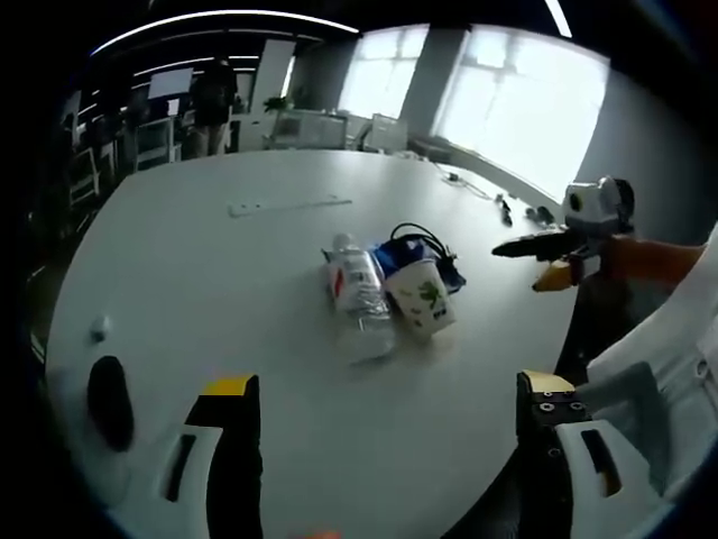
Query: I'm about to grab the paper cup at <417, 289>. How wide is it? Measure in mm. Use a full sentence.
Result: The paper cup at <417, 289> measures 57 millimetres across.
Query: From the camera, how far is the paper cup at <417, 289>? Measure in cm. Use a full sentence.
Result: From the lens, the paper cup at <417, 289> is about 26.4 centimetres away.
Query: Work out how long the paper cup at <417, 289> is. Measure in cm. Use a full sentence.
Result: Along its longest axis, the paper cup at <417, 289> measures 8.1 centimetres.
